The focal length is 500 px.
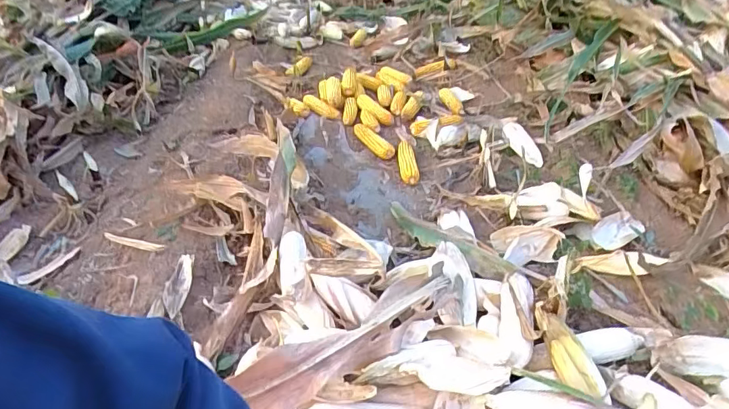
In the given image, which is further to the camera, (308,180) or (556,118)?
(556,118)

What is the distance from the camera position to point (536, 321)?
37.01 inches

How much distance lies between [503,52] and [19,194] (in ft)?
6.24

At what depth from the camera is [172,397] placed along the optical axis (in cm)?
27.8

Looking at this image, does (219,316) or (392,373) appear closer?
(392,373)

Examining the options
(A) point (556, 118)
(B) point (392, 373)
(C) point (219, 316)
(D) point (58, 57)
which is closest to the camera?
(B) point (392, 373)

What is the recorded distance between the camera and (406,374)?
0.85 m

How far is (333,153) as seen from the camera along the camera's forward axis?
5.447 ft

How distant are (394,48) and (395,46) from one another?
0.01 meters

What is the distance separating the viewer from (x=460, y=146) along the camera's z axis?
5.382 feet

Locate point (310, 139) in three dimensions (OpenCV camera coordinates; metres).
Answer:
(-0.193, -0.233, 1.779)

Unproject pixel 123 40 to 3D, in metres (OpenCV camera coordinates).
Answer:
(-1.083, -0.738, 2.257)

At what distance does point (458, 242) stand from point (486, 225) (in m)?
0.20

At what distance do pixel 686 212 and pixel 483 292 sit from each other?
25.66 inches

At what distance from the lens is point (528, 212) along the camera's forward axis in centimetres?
134.6

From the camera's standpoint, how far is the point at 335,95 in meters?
2.04

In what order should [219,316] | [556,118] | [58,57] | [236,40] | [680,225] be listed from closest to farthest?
[219,316] → [680,225] → [556,118] → [58,57] → [236,40]

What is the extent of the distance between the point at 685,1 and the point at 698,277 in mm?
1214

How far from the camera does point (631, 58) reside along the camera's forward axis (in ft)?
5.92

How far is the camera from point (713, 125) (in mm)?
1323

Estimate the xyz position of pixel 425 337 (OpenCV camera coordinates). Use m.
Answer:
(0.123, 0.265, 0.981)

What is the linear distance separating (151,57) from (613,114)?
1941mm

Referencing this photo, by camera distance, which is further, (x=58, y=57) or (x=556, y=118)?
(x=58, y=57)
